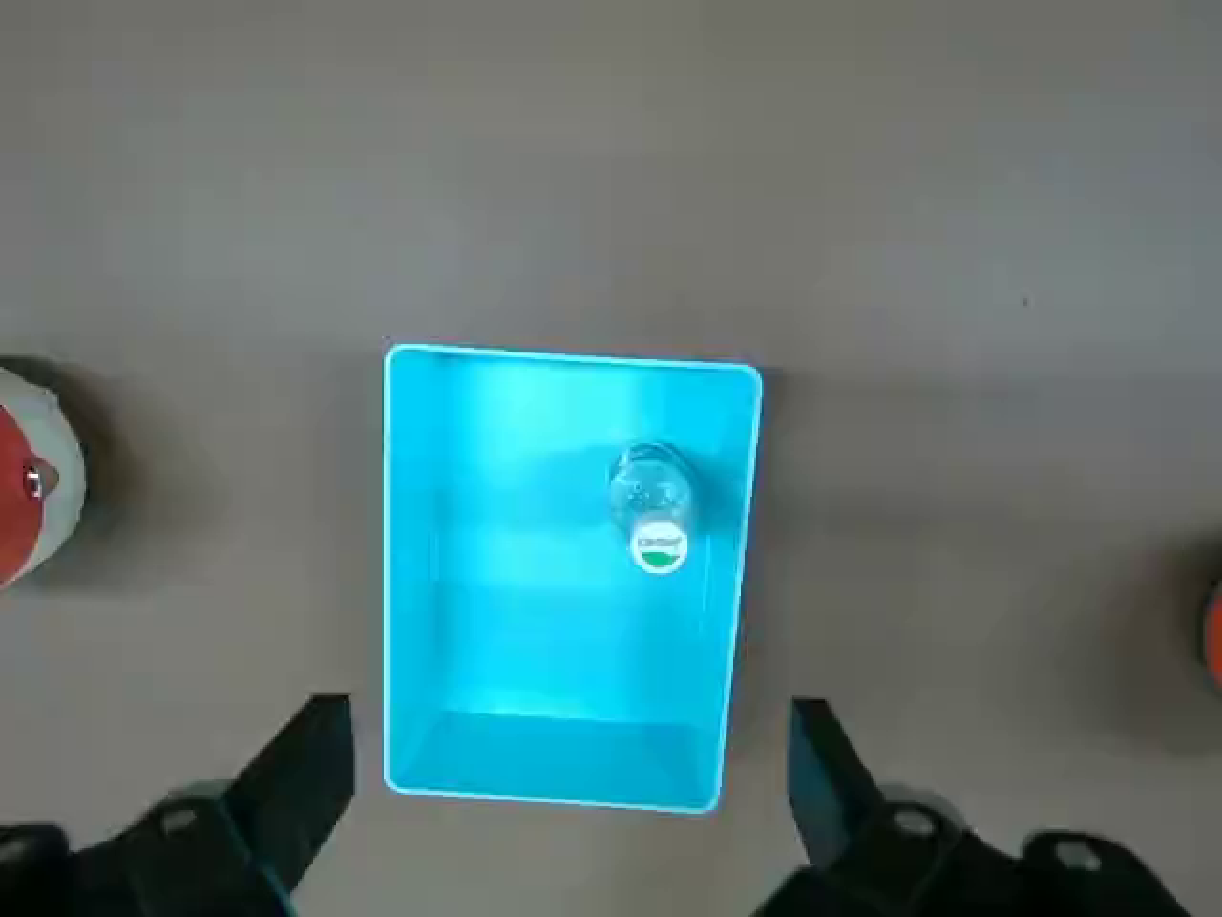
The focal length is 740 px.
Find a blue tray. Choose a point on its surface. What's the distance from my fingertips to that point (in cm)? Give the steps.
Where the fingertips would meet: at (575, 709), depth ≈ 15.6 cm
Blue tray: at (430, 572), depth ≈ 58.3 cm
Forward = object depth − fingertip depth = 58.3 − 15.6 = 42.7 cm
Right of the fingertips ≈ -13.6 cm
Down from the fingertips ≈ 3.0 cm
Total distance = √(forward² + right² + down²) = √(42.7² + (-13.6)² + 3.0²) = 44.9 cm
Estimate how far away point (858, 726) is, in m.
0.622
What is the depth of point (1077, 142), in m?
0.532
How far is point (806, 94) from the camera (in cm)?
53.0
